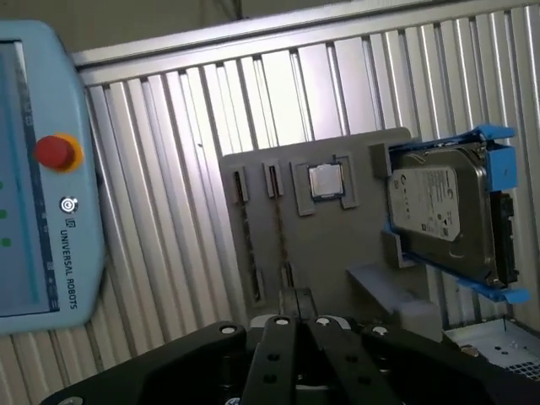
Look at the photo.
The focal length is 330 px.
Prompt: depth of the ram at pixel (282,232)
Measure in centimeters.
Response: 35.7

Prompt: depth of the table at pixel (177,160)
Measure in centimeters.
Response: 35.3

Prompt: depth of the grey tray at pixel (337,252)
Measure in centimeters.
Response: 36.4

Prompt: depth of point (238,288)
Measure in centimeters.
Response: 36.9

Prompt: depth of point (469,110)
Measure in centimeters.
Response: 36.6

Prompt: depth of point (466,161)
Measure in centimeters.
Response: 22.5

